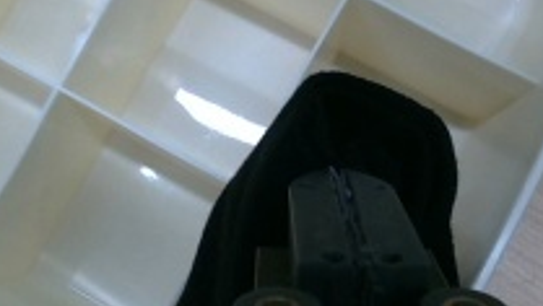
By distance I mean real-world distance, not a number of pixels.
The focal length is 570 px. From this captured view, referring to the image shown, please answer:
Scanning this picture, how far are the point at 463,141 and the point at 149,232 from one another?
0.371ft

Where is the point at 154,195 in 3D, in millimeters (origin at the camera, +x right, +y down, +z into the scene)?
(-41, 15, 198)

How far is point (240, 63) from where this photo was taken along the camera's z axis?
0.670ft

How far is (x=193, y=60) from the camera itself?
20.5 cm

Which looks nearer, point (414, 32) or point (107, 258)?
point (414, 32)

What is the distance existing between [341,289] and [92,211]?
0.459ft

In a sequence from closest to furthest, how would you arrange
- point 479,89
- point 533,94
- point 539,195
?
point 533,94 < point 479,89 < point 539,195

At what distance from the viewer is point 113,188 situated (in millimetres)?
199

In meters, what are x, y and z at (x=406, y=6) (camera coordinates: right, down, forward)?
(0.049, -0.053, 0.205)

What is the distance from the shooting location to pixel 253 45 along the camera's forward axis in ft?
0.673

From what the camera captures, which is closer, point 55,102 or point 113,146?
point 55,102

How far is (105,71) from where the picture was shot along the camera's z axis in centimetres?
17.6

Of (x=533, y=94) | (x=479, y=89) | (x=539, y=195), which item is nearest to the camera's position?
(x=533, y=94)

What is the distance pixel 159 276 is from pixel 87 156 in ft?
0.156

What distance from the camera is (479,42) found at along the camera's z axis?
0.660ft

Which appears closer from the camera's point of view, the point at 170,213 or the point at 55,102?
the point at 55,102

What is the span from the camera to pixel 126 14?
17.2cm

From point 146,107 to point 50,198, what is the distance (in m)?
0.046

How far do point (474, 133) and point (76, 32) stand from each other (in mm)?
146

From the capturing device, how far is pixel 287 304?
0.072 m

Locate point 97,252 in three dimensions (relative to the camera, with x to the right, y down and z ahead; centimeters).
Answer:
(-6.0, 3.5, 19.6)

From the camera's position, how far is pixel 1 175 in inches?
8.00

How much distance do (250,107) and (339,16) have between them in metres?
0.053
